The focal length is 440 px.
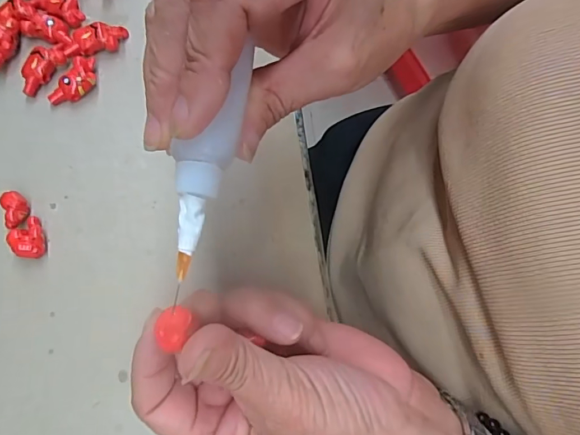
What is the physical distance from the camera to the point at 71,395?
0.227 m

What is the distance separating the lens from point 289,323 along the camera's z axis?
195 mm

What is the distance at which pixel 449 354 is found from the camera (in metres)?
0.269

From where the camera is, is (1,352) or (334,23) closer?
(334,23)

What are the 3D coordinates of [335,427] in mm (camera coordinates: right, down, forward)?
(17, 81, 172)

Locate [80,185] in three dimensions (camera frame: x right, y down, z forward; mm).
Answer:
(-127, -19, 261)

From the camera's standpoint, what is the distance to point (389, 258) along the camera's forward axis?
11.38 inches

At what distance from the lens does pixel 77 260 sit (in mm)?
247

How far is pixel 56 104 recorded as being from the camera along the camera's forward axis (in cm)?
27.5

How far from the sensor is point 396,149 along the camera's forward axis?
0.329 m

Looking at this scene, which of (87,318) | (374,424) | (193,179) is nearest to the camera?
(193,179)

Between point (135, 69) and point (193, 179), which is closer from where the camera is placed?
point (193, 179)

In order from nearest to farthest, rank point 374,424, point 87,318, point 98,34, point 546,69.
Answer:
point 374,424, point 546,69, point 87,318, point 98,34

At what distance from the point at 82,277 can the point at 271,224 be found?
0.373 ft

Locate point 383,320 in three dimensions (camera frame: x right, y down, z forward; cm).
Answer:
(6.2, 6.9, 30.2)

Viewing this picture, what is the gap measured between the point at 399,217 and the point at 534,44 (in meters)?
0.116

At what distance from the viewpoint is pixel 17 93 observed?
27.8 centimetres

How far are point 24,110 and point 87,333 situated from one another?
15.0 centimetres

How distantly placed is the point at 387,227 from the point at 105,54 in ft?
0.723

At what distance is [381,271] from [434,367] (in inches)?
2.57

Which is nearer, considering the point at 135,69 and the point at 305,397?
the point at 305,397

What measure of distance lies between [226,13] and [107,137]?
0.552 feet

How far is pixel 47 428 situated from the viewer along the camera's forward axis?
222mm
